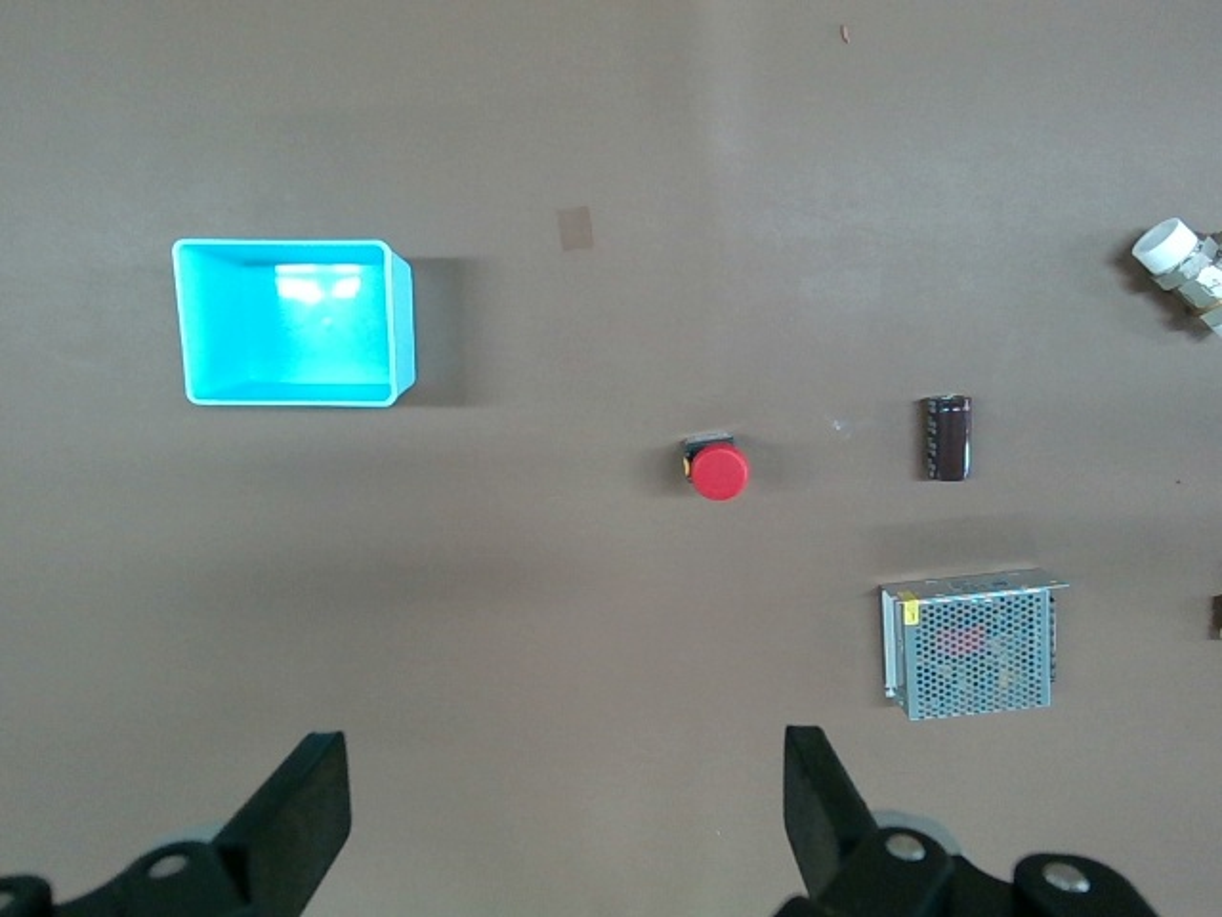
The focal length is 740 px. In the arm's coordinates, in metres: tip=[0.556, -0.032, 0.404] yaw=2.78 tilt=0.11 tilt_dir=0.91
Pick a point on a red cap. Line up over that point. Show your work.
Red cap: pixel (718, 467)
Where the gripper would land: (621, 442)
Gap right in the picture ≈ 0.067 m
Gap up in the picture ≈ -0.005 m
Picture right, in the arm's axes = (cos(yaw), sin(yaw)) = (cos(2.78), sin(2.78)) = (-0.935, 0.354)
Picture up, in the arm's axes = (-sin(yaw), cos(yaw)) = (-0.354, -0.935)
Move = gap right × picture right + gap up × picture up = 0.067 × (-0.935, 0.354) + (-0.005) × (-0.354, -0.935) = (-0.061, 0.028) m
New position = tip + move = (0.556, -0.032) + (-0.061, 0.028) = (0.495, -0.004) m
Distance to move = √((-0.061)² + 0.028²) = 0.067 m
Lined up to begin with (within 0.02 m)? 0.067 ≥ 0.02, so no
